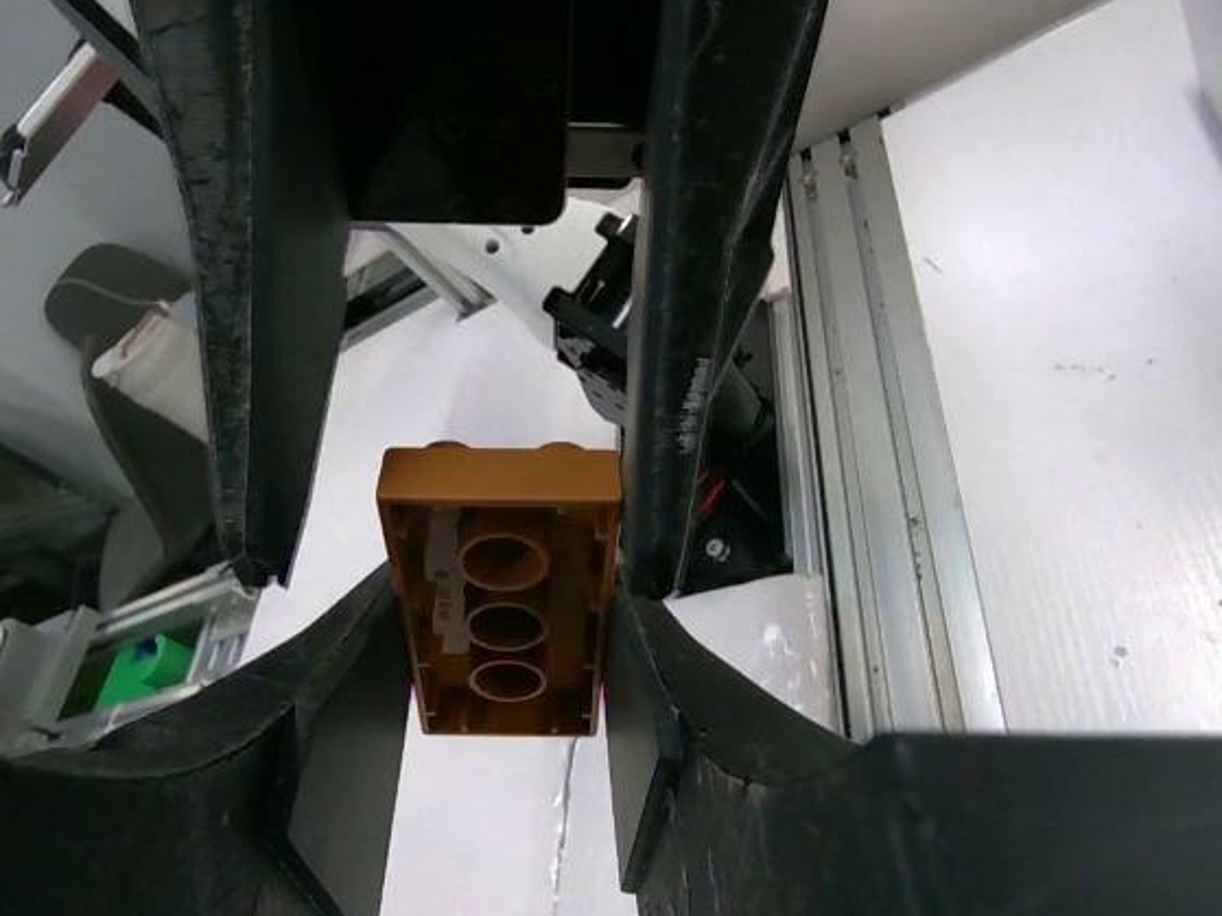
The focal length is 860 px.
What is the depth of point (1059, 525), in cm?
36.6
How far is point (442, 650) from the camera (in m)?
0.138
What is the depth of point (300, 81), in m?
0.113
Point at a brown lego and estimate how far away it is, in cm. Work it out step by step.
Pixel: (501, 536)
Opposite edges: (396, 589), (611, 589)
Size in the image = 611 − 396 = 215 px
True size ≈ 3.1 cm
Distance = focal length × true size ÷ size in the image = 860 × 3.1 ÷ 215 = 12.4 cm
